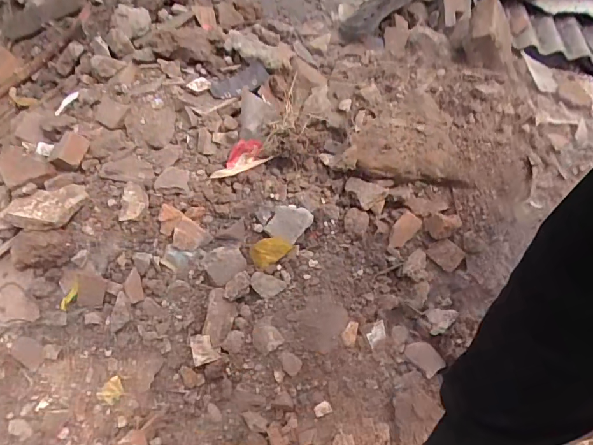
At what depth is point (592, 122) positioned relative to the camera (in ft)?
3.821

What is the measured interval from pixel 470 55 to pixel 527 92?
22.6cm

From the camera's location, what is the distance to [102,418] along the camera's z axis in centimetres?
71.2

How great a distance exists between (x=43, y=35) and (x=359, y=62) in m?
0.837

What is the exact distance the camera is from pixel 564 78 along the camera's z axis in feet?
4.004

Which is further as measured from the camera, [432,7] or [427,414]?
[432,7]

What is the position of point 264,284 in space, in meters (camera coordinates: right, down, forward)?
(-0.055, 0.106, 0.717)

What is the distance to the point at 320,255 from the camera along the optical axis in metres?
0.743

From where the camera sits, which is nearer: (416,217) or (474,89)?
(416,217)

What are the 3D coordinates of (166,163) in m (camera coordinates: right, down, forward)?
(-0.242, -0.109, 0.771)

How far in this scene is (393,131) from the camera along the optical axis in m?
0.763

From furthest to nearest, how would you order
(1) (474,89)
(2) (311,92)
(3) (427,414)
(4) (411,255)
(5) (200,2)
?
(5) (200,2)
(1) (474,89)
(2) (311,92)
(4) (411,255)
(3) (427,414)

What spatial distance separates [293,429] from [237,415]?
102 mm

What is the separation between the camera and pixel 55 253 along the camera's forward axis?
66.4cm

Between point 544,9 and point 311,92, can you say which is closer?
point 311,92

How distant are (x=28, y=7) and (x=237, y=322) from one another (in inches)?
42.28

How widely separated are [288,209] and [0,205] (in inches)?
21.60

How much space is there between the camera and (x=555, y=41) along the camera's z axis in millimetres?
1250

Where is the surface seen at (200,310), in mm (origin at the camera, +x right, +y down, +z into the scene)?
(-169, 155, 729)

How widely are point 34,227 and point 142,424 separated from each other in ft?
1.238

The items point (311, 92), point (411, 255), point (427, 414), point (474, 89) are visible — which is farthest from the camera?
point (474, 89)

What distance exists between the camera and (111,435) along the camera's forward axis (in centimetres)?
71.6

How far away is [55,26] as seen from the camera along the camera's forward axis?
1.091 meters
